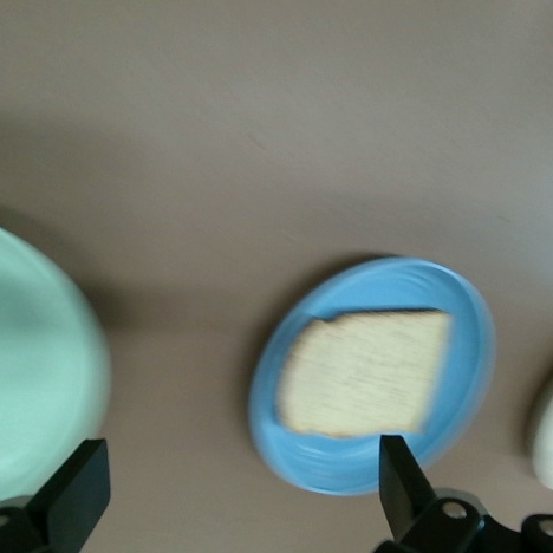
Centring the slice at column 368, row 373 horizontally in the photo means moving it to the left.
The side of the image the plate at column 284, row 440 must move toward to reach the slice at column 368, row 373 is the right.
